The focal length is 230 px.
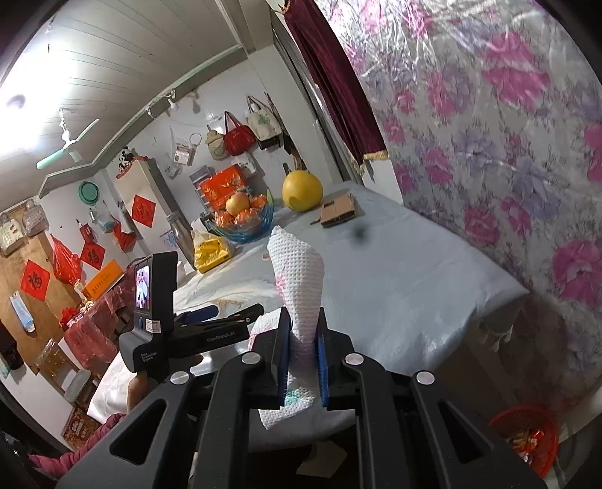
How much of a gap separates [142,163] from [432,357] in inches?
117.05

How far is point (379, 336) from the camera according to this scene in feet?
0.680

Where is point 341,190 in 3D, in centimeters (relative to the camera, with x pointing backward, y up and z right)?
(-77.5, 22.8, 13.0)

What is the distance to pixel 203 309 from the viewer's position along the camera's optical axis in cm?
31.8

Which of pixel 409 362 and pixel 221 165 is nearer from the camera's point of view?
pixel 409 362

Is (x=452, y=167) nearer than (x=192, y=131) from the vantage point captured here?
Yes

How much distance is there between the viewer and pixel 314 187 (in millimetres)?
693

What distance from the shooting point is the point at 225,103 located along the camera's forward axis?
83.28 inches

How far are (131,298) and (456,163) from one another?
2.158 m

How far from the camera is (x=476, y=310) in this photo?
153mm

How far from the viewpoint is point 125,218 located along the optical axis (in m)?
2.342

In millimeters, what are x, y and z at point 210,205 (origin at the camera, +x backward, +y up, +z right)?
(-2452, 583, -1065)

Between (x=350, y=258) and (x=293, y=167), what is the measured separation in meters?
2.399

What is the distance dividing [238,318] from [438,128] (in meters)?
0.517

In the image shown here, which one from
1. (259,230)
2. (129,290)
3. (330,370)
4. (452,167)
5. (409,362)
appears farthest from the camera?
(129,290)

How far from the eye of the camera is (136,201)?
2201 millimetres

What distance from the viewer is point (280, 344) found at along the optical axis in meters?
0.087

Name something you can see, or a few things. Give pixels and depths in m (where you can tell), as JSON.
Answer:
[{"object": "crumpled white paper napkin", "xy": [297, 263], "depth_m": 0.111}, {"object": "red trash basket", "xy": [527, 436]}]
